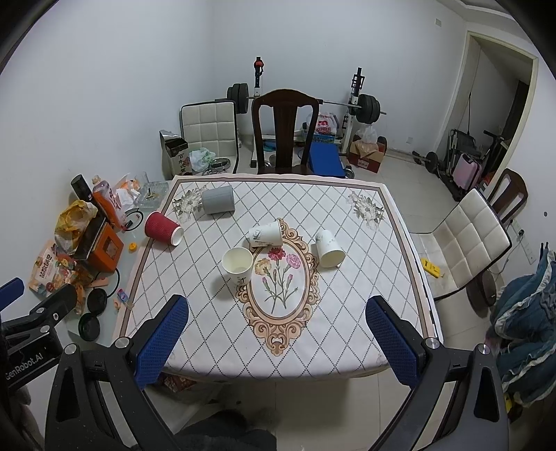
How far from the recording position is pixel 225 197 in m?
0.649

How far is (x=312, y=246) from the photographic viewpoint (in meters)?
0.632

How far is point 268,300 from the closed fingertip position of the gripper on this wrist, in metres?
0.414

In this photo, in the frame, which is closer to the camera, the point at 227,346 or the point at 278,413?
the point at 227,346

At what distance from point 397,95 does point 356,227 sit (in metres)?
2.385

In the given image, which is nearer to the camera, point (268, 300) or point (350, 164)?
point (268, 300)

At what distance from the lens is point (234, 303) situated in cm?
51.3

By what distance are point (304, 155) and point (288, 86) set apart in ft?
3.866

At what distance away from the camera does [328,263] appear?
57.2cm

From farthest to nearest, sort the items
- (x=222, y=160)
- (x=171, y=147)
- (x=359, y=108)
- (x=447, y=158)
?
(x=447, y=158) > (x=359, y=108) > (x=222, y=160) > (x=171, y=147)

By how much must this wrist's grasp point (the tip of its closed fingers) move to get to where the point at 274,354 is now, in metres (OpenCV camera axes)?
(-0.004, 0.236, 0.308)

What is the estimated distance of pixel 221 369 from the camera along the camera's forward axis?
0.407 metres

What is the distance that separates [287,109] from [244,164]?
103.1cm

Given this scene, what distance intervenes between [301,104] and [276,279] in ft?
3.666

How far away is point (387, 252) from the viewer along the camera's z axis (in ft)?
2.045

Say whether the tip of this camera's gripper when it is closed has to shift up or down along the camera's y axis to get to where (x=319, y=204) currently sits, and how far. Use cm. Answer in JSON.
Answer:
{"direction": "up", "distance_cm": 14.8}

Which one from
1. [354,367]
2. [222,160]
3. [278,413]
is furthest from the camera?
[222,160]

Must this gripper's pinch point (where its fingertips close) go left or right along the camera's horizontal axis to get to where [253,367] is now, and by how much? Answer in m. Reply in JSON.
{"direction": "left", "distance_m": 0.051}

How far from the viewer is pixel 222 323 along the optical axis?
47.8cm

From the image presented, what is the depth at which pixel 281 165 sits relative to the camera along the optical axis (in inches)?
56.08

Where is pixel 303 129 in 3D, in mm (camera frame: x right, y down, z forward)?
(297, -1137, 2081)

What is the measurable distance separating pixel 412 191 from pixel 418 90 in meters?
1.372

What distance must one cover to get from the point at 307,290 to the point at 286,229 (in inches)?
8.25

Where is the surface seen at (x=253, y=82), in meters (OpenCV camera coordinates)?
(-0.241, -1.662, 1.870)

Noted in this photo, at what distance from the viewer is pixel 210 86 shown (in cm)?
174.8

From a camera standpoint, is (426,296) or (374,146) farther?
(374,146)

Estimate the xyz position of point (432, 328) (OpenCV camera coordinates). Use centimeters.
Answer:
(45.4, 27.0, 45.7)
